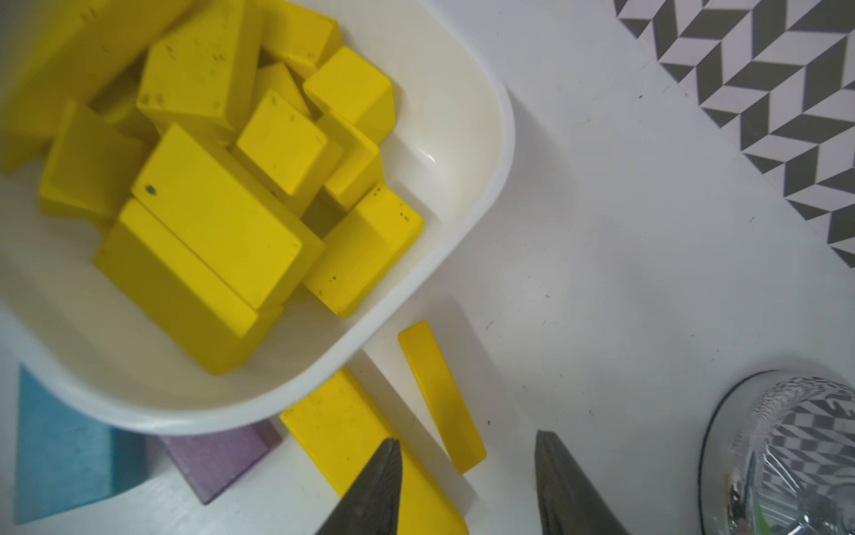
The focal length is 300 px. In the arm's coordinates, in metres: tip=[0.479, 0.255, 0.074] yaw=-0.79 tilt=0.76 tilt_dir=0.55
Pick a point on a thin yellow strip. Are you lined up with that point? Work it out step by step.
Thin yellow strip: at (440, 393)
Going straight down, the gripper lands at: (437, 425)
Offset right in the image ≈ 0.001 m
Offset up in the image ≈ 0.013 m
Image right, in the arm's axes = (cos(yaw), sin(yaw)) = (cos(-0.79), sin(-0.79)) = (0.704, -0.710)
Image up, in the arm's axes = (-sin(yaw), cos(yaw)) = (0.710, 0.704)
Move = offset right × image right + offset up × image up = 0.001 × (0.704, -0.710) + 0.013 × (0.710, 0.704) = (0.010, 0.008) m
Target = tip + move = (0.479, 0.255) + (0.010, 0.008) = (0.489, 0.263) m
Distance to move = √(0.010² + 0.008²) = 0.013 m
Lined up (within 0.02 m)? 0.013 < 0.02, so yes
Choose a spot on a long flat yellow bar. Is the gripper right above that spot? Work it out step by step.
Long flat yellow bar: at (342, 426)
Going straight down, the gripper lands at: (437, 425)
Offset right in the image ≈ -0.042 m
Offset up in the image ≈ -0.001 m
Image right, in the arm's axes = (cos(yaw), sin(yaw)) = (cos(-0.79), sin(-0.79)) = (0.704, -0.710)
Image up, in the arm's axes = (-sin(yaw), cos(yaw)) = (0.710, 0.704)
Move = offset right × image right + offset up × image up = -0.042 × (0.704, -0.710) + (-0.001) × (0.710, 0.704) = (-0.030, 0.029) m
Target = tip + move = (0.479, 0.255) + (-0.030, 0.029) = (0.449, 0.284) m
Distance to move = √((-0.030)² + 0.029²) = 0.042 m
Lined up (within 0.02 m)? 0.042 ≥ 0.02, so no
